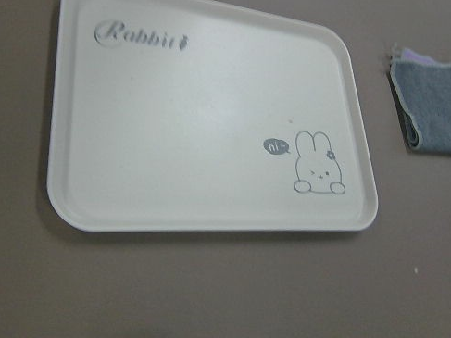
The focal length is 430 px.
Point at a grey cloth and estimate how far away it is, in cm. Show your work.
Pixel: (443, 124)
Edge pixels: (428, 63), (450, 154)
Apparent size = sqrt((450 - 428)**2 + (154 - 63)**2) = 94 px
Actual size ~ 11.8 cm
Distance from the camera = focal length * actual size / apparent size = 430 * 11.8 / 94 = 54.0 cm
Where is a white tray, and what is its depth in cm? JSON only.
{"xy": [206, 115], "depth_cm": 39.6}
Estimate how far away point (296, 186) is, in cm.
40.7
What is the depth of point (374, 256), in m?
0.41
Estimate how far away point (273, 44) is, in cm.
46.1
